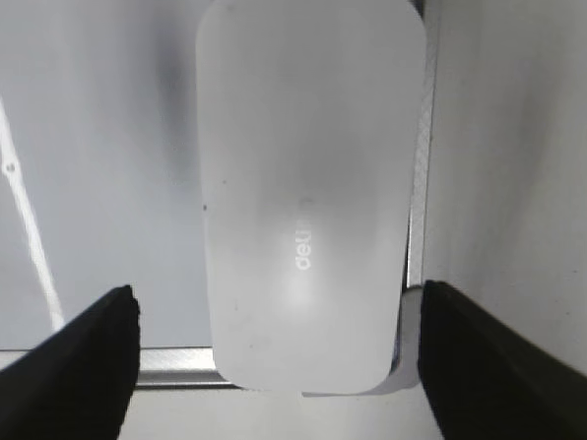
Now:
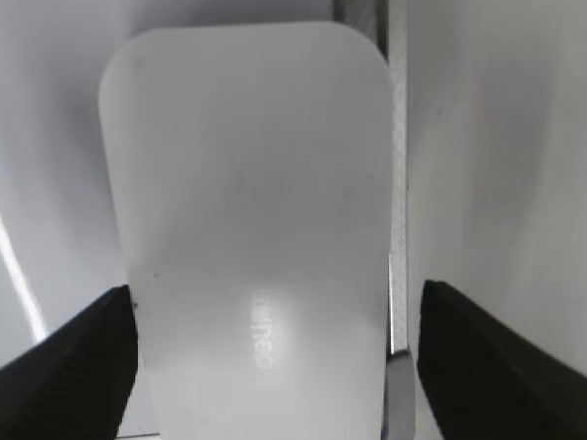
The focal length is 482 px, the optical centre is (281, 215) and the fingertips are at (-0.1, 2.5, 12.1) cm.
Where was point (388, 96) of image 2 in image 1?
[421, 48]
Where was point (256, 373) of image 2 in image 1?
[294, 278]
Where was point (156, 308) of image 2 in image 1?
[220, 211]
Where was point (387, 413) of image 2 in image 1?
[399, 342]
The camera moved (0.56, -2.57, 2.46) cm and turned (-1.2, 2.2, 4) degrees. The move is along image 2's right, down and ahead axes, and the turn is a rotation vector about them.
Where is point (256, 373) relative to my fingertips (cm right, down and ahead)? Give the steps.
In image 1: (294, 278)
Lens distortion: small
Without the rotation = (294, 278) rotated by (1.2, -2.2, -4) degrees = (279, 267)
Disparity in y = 267 - 373 = -106 px
Pixels from centre = 267 - 215 = 52 px
Depth = (focal length * move down - pixels from centre * move ahead) / disparity = (482 * (-2.57) - 52 * 2.46) / (-106) = (-1238.74 - 127.92) / (-106) = -1366.66 / (-106) = 12.9 cm
Right of the camera = (x - centre x) * depth / focal length = (256 - 281) * 12.9 / 482 = -0.7 cm
Down from the camera = (y - centre y) * depth / focal length = (373 - 215) * 12.9 / 482 = 4.2 cm
Offset = (right, down, depth) - fingertips = (-0.7, 4.2, 12.9) - (-0.1, 2.5, 12.1) = (-0.6, 1.7, 0.8) cm
If I closed now, would that point be between the fingertips? no
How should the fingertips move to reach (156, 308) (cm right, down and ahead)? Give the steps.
In image 1: (220, 211)
Lens distortion: small
Without the rotation = (220, 211) rotated by (1.2, -2.2, -4) degrees = (201, 206)
Disparity in y = 206 - 308 = -102 px
Pixels from centre = 206 - 215 = -9 px
Depth = (focal length * move down - pixels from centre * move ahead) / disparity = (482 * (-2.57) - (-9) * 2.46) / (-102) = (-1238.74 - (-22.14)) / (-102) = -1216.6 / (-102) = 11.9 cm
Right of the camera = (x - centre x) * depth / focal length = (156 - 281) * 11.9 / 482 = -3.1 cm
Down from the camera = (y - centre y) * depth / focal length = (308 - 215) * 11.9 / 482 = 2.3 cm
Offset = (right, down, depth) - fingertips = (-3.1, 2.3, 11.9) - (-0.1, 2.5, 12.1) = (-3.0, -0.2, -0.2) cm
If I closed now, would that point be between the fingertips? maybe
